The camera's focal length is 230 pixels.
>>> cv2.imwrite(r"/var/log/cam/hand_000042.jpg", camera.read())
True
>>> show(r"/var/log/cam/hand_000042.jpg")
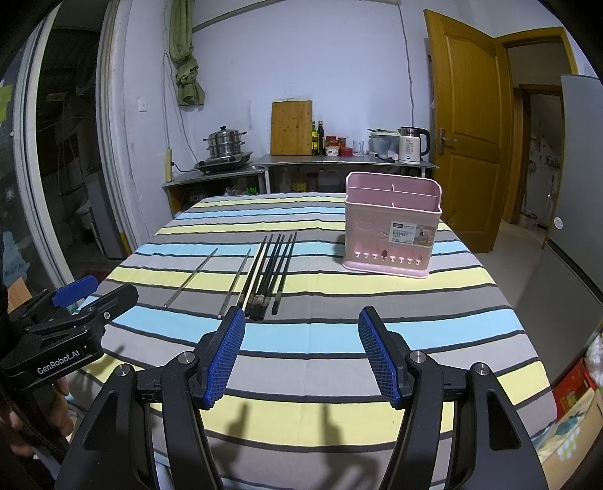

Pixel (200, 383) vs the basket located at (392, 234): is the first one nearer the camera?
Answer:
yep
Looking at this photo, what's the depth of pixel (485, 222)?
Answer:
1.48 metres or so.
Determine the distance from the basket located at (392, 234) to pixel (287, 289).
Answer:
approx 0.17 metres
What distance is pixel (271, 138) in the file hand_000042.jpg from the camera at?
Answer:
Maybe 1.63 metres.
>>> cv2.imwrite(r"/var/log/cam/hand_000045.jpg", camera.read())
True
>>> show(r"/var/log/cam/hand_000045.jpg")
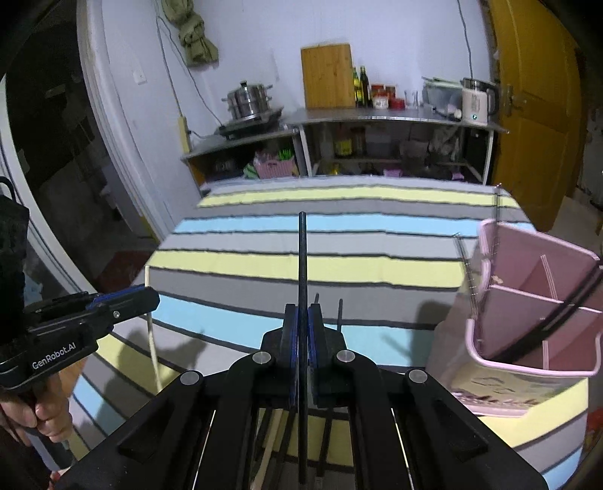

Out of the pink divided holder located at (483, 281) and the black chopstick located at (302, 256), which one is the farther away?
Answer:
It's the black chopstick.
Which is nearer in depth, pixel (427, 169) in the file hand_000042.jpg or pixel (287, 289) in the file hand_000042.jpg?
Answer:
Pixel (287, 289) in the file hand_000042.jpg, it seems.
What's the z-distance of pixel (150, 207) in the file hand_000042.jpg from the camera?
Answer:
It's about 1.27 metres away.
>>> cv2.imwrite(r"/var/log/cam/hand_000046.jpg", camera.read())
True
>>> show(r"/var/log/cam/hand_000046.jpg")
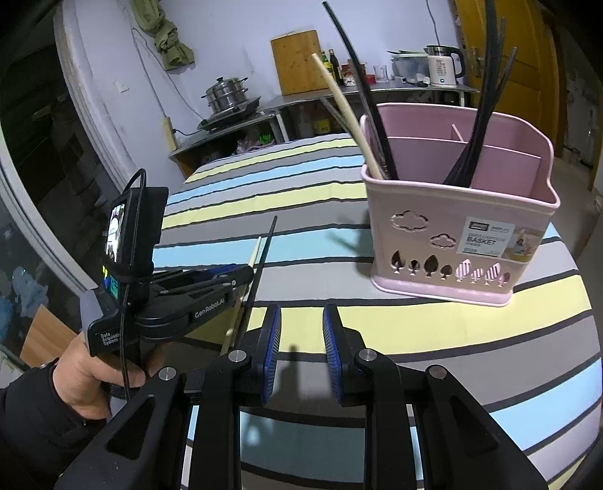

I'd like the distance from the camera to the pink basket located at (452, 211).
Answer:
I'd estimate 0.12 metres.
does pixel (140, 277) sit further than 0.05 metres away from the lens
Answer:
yep
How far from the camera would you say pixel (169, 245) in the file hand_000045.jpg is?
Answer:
0.43 metres from the camera.
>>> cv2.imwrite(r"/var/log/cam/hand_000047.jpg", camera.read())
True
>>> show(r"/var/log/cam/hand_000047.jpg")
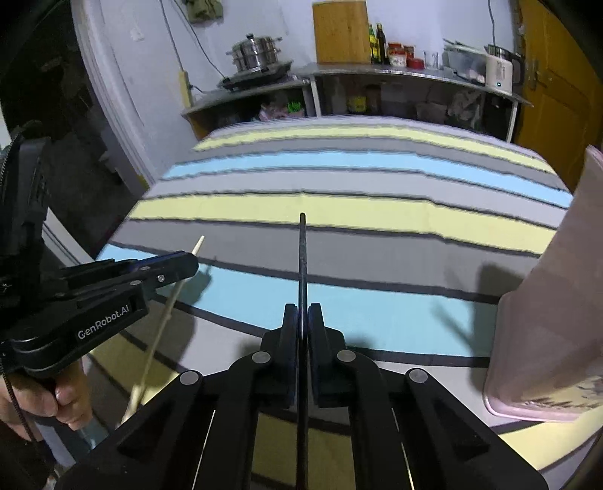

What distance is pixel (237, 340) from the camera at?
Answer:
Roughly 0.16 metres from the viewpoint.
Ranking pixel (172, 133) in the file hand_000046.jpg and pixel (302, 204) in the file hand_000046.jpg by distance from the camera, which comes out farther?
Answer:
Pixel (172, 133) in the file hand_000046.jpg sits farther back.
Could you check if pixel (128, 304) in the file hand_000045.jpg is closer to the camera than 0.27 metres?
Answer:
yep
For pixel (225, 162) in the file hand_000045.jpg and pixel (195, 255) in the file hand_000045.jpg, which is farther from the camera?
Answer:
Probably pixel (225, 162) in the file hand_000045.jpg.
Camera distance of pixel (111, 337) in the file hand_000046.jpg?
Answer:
It's about 0.10 metres away.
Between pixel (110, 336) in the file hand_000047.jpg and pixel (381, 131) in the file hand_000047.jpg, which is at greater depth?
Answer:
Pixel (381, 131) in the file hand_000047.jpg, it's more distant.
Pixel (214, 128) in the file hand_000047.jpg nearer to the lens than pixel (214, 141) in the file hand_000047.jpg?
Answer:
nope
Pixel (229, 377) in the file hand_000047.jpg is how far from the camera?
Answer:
0.07 metres or so.
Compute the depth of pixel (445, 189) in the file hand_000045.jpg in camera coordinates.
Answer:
I'd say 0.40 metres.
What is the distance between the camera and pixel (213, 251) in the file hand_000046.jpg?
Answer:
Approximately 0.31 metres.
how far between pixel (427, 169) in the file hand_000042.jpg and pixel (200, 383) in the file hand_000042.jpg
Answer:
It comes to 1.67 metres.
